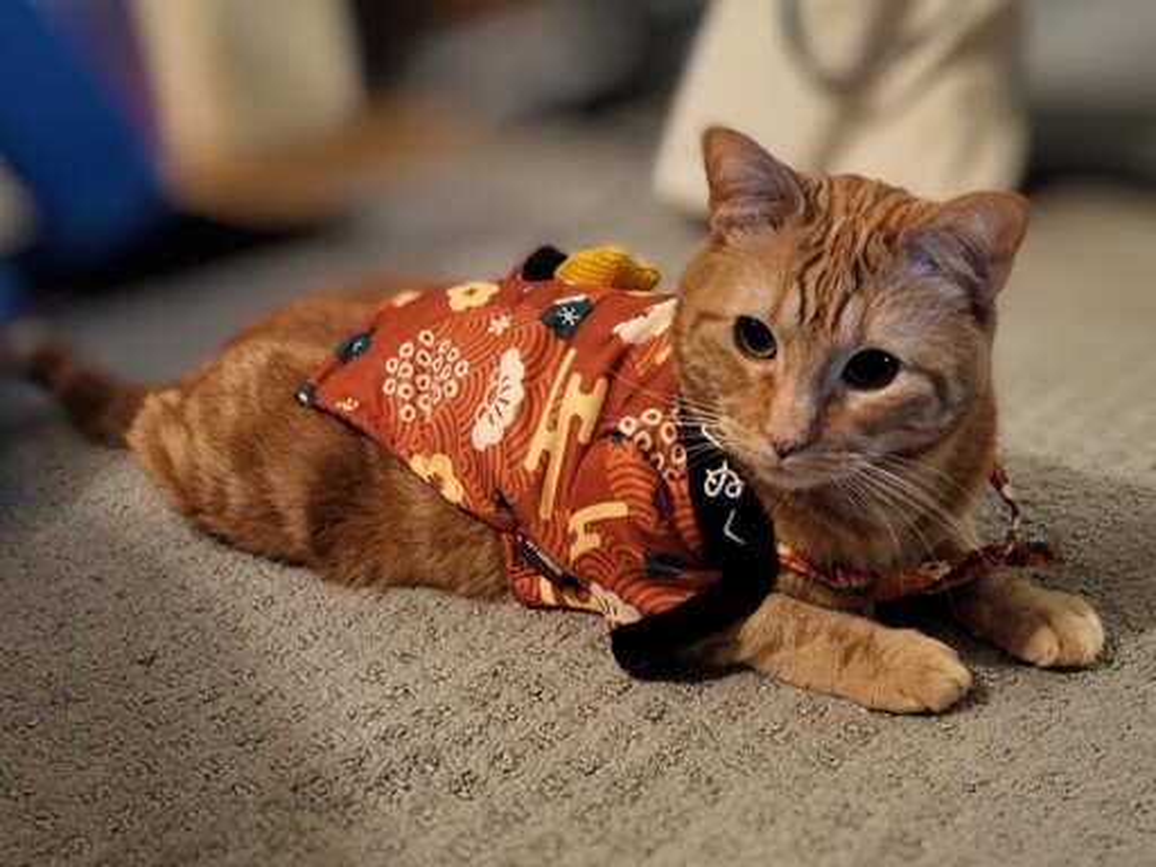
What is the distance between the red patterned kimono at pixel (590, 454) and the spot at pixel (1148, 721), measured point to point? 0.205 m
Which is nearer to us in this shot, the spot at pixel (387, 342) or the spot at pixel (967, 391)? The spot at pixel (967, 391)
i need the depth for the red patterned kimono at pixel (590, 454) 0.687 m
The spot at pixel (120, 640) — depth? 0.731 m
Is the spot at pixel (1148, 721) less than 0.49 m away from where the picture was taken? Answer yes or no. No
What's the length of the vector from the spot at pixel (967, 391) to the spot at pixel (120, 640)? 0.315 m
